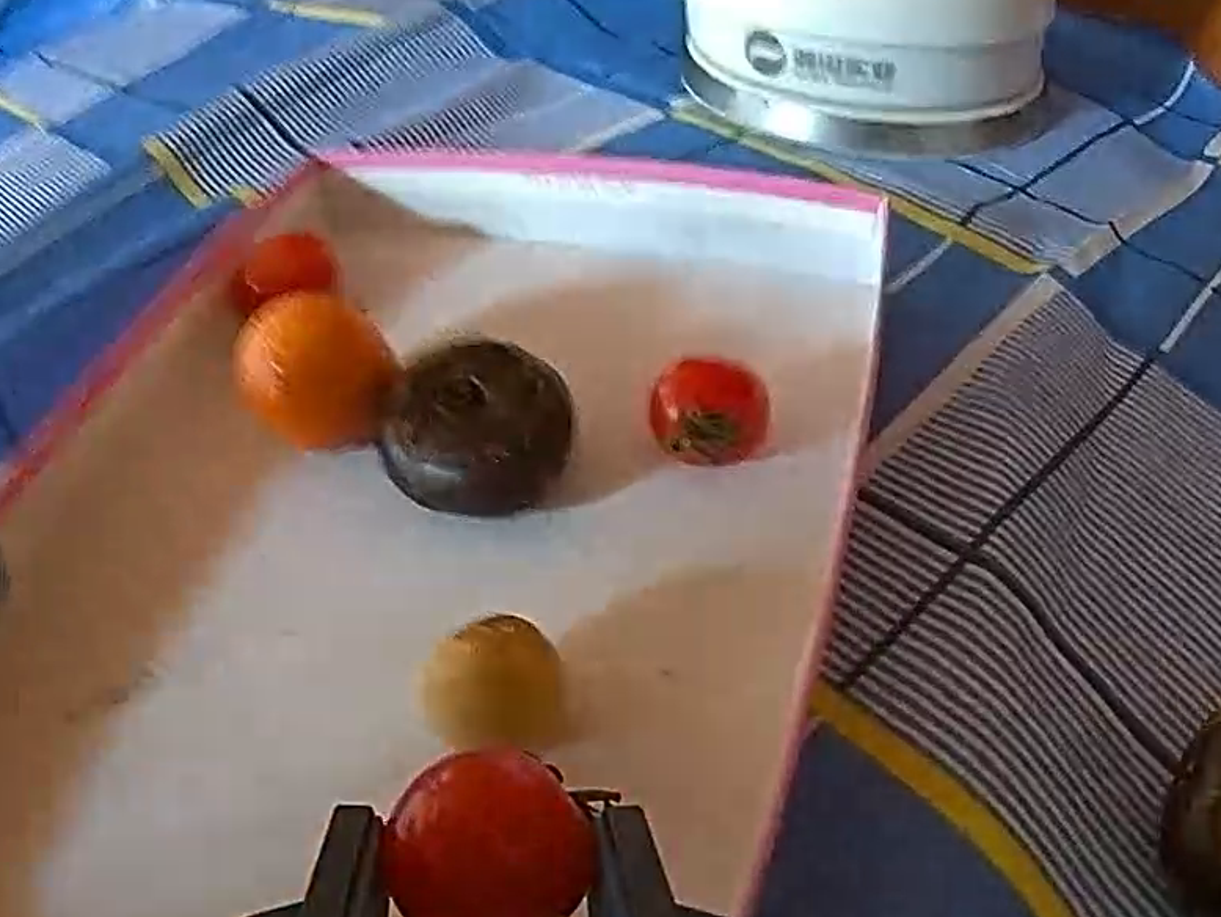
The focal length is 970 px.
**Question:** How wide is the dark fruit at pixel 474,420, so I know how far to open the claw? Use a full sentence.
**Answer:** The physical width of the dark fruit at pixel 474,420 comes out to 4.3 cm.

**Question:** Looking at this photo, is the red tomato at pixel 484,837 or the dark fruit at pixel 474,420 farther from where the picture was taken? Use a full sentence.
**Answer:** Seen from the camera, of the red tomato at pixel 484,837 and the dark fruit at pixel 474,420 the further one is the dark fruit.

